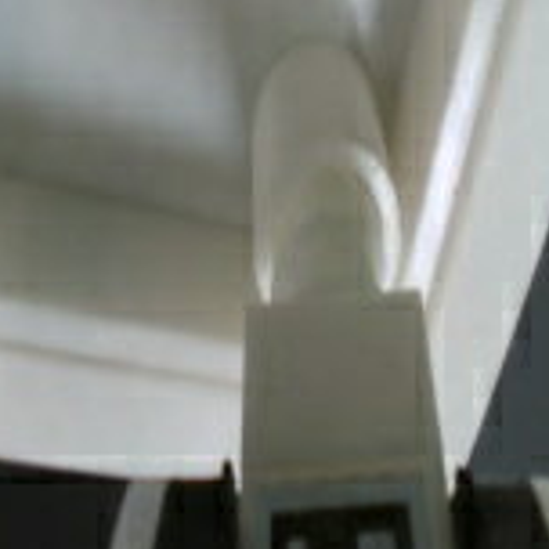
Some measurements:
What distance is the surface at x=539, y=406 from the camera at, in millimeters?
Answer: 191 mm
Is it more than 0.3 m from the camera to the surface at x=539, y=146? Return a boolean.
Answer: false
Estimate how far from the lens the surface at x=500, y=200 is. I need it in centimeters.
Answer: 12.3 cm
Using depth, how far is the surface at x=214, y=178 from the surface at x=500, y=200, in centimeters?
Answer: 7.0 cm
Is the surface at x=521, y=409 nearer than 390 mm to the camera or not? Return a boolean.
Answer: true
